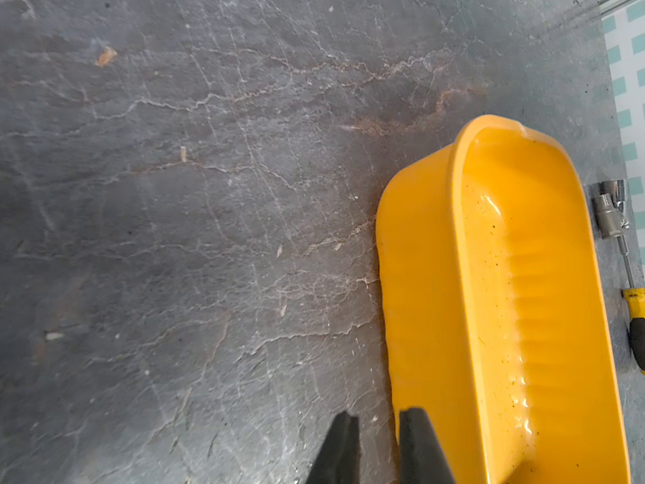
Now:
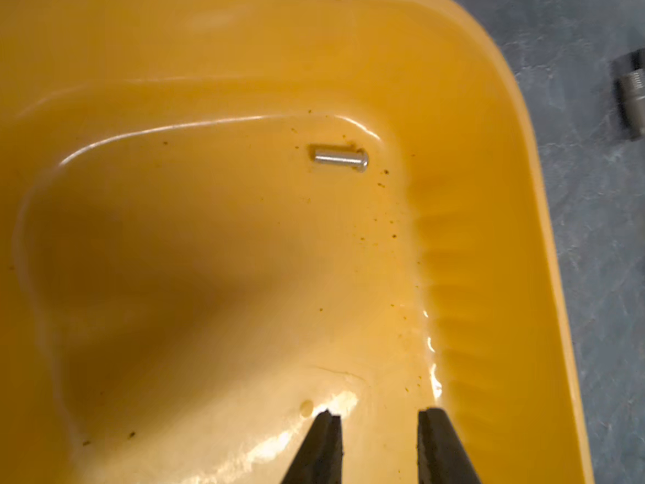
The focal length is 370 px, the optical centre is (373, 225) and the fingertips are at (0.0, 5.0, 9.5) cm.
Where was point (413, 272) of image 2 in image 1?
[506, 288]
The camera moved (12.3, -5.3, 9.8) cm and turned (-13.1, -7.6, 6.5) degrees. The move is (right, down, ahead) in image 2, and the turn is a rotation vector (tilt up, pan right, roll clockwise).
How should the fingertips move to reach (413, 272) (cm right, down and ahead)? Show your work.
In image 1: (506, 288)
Lens distortion: small
Without the rotation = (506, 288) rotated by (13.1, 7.6, -6.5) degrees = (565, 185)
Parallax in x = 565 - 413 = 152 px
Pixels from centre = 565 - 373 = 192 px
Depth = (focal length · move right - pixels from centre · move ahead) / parallax = (370 · 12.3 - 192 · 9.8) / 152 = (4551 - 1881.6) / 152 = 2669.4 / 152 = 17.6 cm
Right of the camera = (x - centre x) · depth / focal length = (413 - 373) · 17.6 / 370 = 1.9 cm
Down from the camera = (y - centre y) · depth / focal length = (272 - 225) · 17.6 / 370 = 2.2 cm
Offset = (right, down, depth) - fingertips = (1.9, 2.2, 17.6) - (0.0, 5.0, 9.5) = (1.9, -2.8, 8.1) cm
Between the fingers? no
